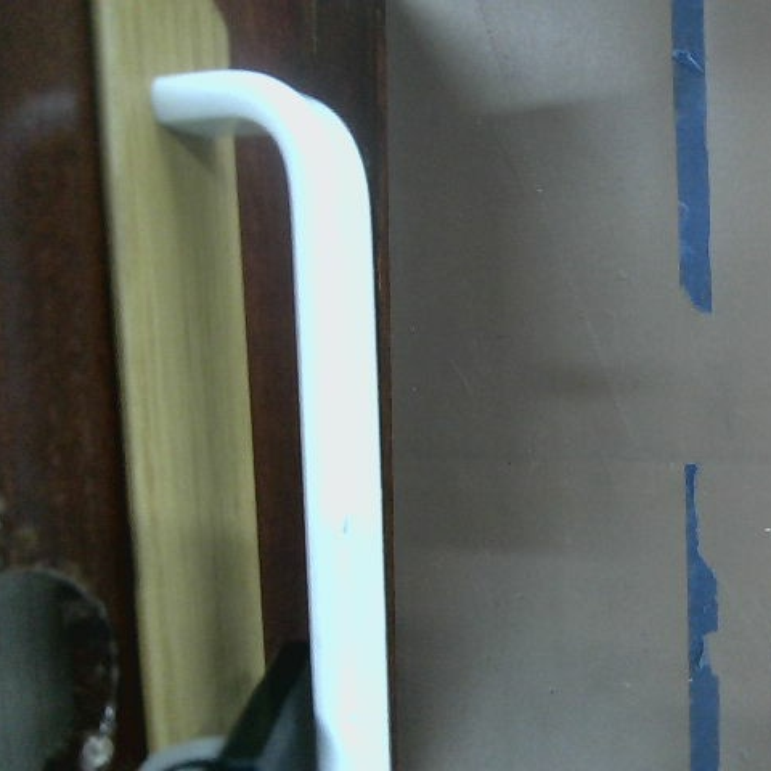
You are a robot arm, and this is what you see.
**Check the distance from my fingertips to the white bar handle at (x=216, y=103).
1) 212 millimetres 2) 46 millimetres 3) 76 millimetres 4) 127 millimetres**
4

